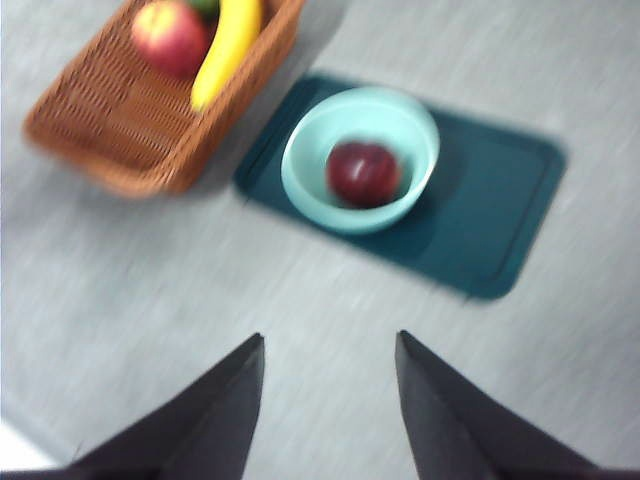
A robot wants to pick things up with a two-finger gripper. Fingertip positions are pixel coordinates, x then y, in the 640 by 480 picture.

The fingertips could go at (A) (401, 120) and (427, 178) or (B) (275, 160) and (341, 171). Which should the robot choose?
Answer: B

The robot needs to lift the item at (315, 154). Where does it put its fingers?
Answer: [[393, 165], [444, 153]]

